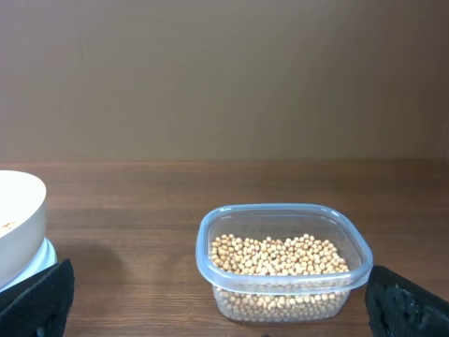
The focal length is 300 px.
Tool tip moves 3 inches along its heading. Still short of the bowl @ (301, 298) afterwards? Yes
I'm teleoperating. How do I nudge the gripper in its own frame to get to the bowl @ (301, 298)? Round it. 3 inches to the right, 6 inches down and 5 inches forward
